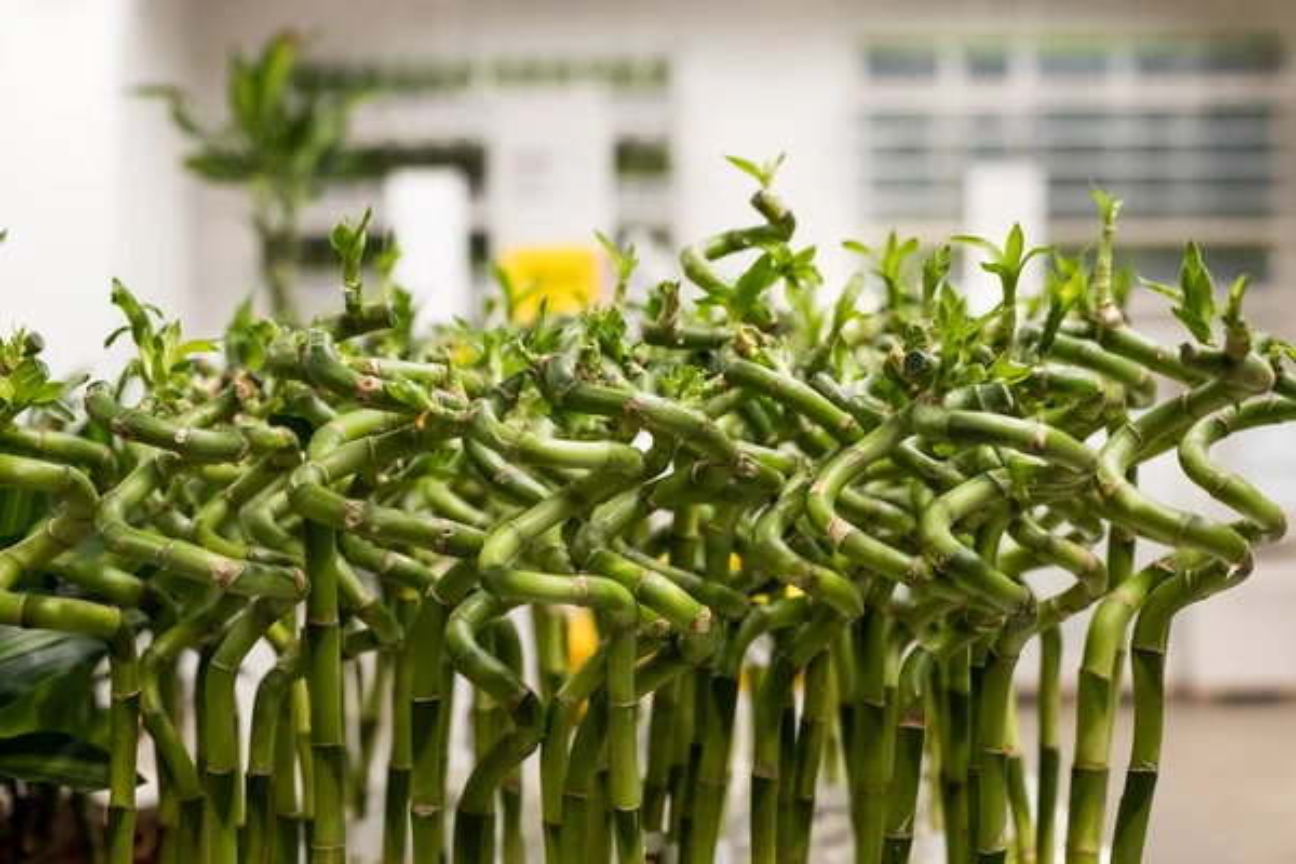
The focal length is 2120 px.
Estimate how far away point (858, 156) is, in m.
4.227
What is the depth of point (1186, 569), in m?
1.711
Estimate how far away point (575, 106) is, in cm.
412.2
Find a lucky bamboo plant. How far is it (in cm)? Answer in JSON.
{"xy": [271, 150], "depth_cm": 382.8}
